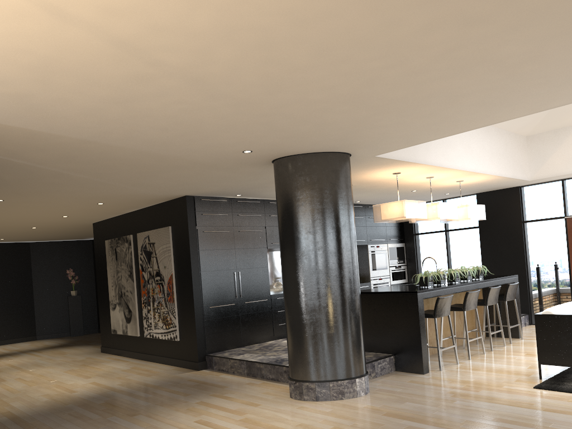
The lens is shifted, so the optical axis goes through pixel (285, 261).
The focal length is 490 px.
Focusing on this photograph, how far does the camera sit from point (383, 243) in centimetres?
1106

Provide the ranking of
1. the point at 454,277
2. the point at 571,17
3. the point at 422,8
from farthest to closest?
the point at 454,277
the point at 571,17
the point at 422,8

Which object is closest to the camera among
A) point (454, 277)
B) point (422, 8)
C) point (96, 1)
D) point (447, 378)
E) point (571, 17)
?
point (96, 1)

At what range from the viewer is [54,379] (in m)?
7.82

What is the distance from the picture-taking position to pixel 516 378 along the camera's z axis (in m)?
5.76

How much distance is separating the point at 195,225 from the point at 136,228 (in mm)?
1779

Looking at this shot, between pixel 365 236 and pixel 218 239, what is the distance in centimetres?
384

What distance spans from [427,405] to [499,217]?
625 cm

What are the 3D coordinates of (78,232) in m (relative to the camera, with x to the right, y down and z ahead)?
(-5.07, -0.72, 12.04)

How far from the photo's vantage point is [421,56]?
305cm

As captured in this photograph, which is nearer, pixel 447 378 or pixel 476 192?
pixel 447 378

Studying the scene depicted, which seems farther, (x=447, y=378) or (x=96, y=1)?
(x=447, y=378)

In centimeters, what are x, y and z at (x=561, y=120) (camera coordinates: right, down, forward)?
(468, -240, 839)

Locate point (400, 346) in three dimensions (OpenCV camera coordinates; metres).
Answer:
(1.52, 1.11, 6.51)

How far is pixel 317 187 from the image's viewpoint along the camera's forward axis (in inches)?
214

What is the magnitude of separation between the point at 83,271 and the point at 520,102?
508 inches

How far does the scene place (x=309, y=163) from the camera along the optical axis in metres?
5.44

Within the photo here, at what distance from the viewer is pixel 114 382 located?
23.8 ft

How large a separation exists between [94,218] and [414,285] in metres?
6.21

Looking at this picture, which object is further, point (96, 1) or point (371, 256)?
point (371, 256)

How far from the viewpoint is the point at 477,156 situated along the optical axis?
7691mm

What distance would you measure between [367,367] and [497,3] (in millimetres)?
4562

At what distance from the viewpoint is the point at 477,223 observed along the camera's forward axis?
411 inches
